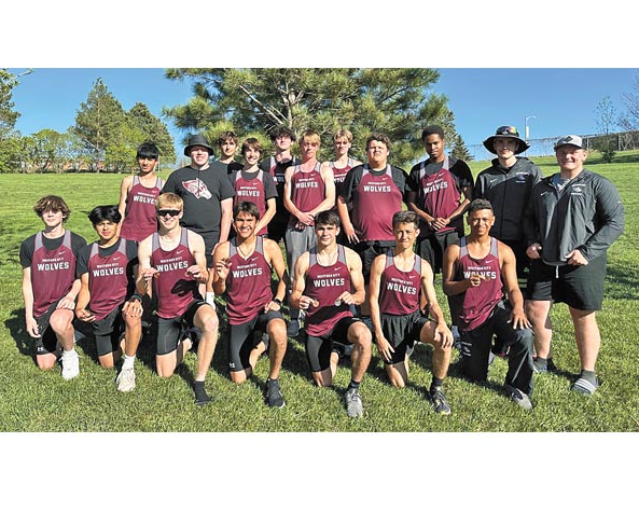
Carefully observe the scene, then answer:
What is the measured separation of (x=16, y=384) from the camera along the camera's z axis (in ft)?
15.4

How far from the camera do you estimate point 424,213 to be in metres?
5.58

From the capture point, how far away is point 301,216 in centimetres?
568

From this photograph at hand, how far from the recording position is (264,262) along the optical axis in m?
4.76

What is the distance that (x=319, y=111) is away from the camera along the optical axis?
37.1ft

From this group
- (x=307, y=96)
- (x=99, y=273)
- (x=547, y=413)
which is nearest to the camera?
(x=547, y=413)

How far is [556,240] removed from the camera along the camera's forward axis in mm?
4551

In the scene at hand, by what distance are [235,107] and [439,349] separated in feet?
29.6

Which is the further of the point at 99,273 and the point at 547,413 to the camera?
the point at 99,273

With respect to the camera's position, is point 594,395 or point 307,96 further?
point 307,96

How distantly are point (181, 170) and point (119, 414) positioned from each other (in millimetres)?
2886

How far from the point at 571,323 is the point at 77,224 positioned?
15.6 meters

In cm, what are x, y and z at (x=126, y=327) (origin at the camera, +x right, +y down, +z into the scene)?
(-196, 72, 477)

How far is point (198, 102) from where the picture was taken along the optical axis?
11123mm

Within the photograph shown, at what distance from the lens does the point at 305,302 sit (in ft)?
14.4

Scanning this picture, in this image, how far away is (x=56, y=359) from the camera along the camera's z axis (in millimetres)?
5203

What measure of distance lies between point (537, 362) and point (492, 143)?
2.42 metres

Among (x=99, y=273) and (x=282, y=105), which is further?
(x=282, y=105)

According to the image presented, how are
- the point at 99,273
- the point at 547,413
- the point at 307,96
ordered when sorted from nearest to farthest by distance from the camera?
the point at 547,413, the point at 99,273, the point at 307,96

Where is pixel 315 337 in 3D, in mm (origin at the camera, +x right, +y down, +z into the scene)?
(-43, 806, 4614)

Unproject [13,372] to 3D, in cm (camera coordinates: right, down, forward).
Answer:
(-324, 123, 497)

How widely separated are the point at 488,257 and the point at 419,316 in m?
0.88

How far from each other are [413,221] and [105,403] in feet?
10.9
